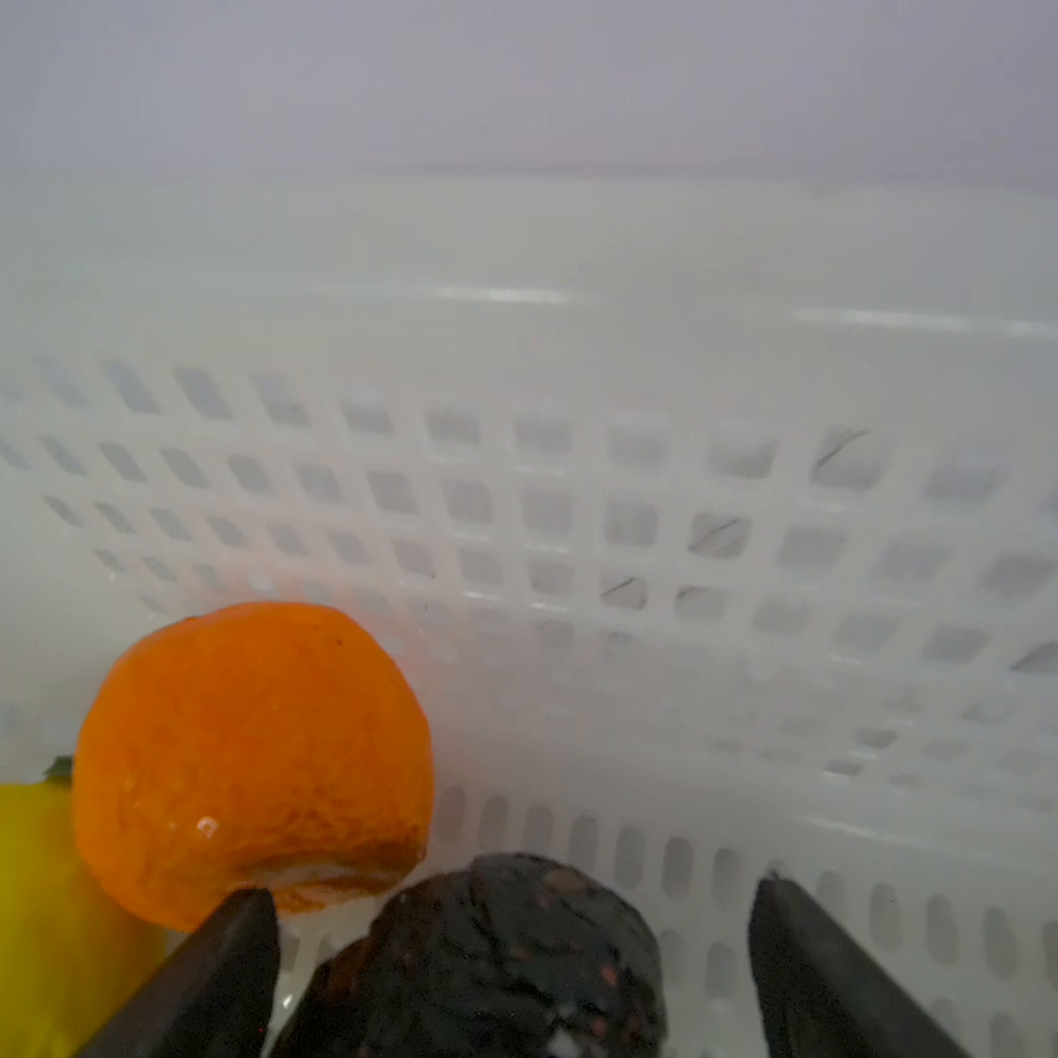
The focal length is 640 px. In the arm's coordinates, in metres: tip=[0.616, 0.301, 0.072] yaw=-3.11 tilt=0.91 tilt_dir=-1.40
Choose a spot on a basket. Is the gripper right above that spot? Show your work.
Basket: at (591, 494)
Where the gripper would land: (499, 916)
Offset right in the picture ≈ 0.018 m
Offset up in the picture ≈ 0.043 m
Picture right, in the arm's axes = (cos(yaw), sin(yaw)) = (cos(-3.11), sin(-3.11)) = (-1.000, -0.032)
Picture up, in the arm's axes = (-sin(yaw), cos(yaw)) = (0.032, -1.000)
Move = offset right · picture right + offset up · picture up = 0.018 · (-1.000, -0.032) + 0.043 · (0.032, -1.000) = (-0.017, -0.044) m
Goal = tip + move = (0.616, 0.301) + (-0.017, -0.044) = (0.599, 0.257) m
Length of the move = √((-0.017)² + (-0.044)²) = 0.047 m
Lined up (within 0.02 m)? 0.047 ≥ 0.02, so no
